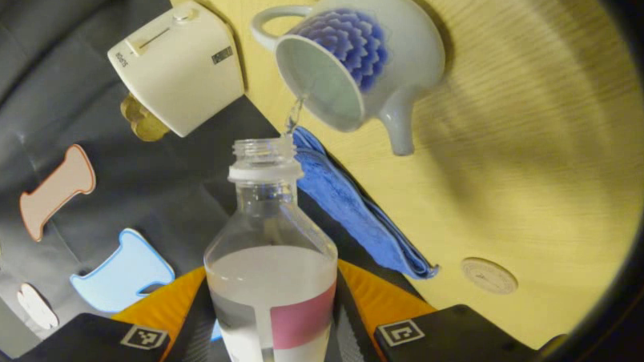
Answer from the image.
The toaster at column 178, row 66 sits 9 inches from the camera.
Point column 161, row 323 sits 3 inches from the camera.
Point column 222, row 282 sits 4 inches from the camera.
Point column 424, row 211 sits 11 inches from the camera.
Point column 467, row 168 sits 7 inches from the camera.
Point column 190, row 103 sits 13 inches from the camera.
